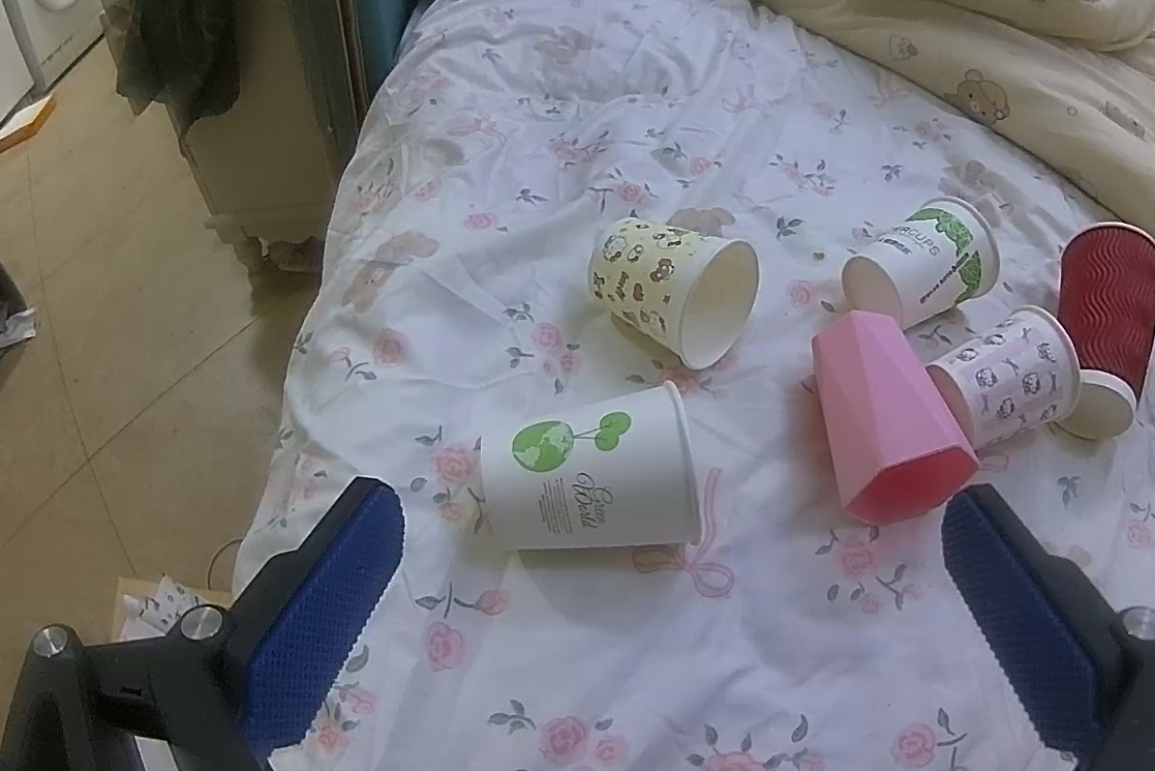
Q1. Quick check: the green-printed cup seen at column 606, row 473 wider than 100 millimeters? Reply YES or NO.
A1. NO

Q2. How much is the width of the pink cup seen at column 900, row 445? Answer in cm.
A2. 5.6 centimeters

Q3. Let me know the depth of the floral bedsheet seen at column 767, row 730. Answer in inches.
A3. 8.5 inches

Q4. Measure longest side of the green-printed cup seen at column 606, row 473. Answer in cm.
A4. 8.0 centimeters

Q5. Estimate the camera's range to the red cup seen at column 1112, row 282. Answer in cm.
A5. 34.4 centimeters

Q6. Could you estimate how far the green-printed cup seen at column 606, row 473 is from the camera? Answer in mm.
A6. 231 millimeters

